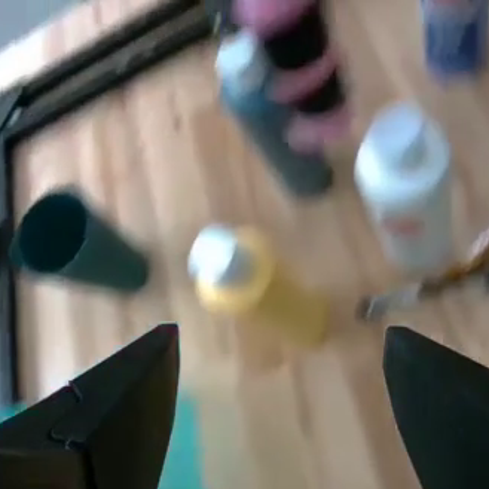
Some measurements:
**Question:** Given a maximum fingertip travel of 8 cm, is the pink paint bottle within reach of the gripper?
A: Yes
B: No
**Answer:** B

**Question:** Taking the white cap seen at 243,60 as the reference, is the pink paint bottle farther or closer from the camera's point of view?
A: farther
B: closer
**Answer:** B

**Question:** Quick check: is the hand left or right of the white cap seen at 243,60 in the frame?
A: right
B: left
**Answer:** A

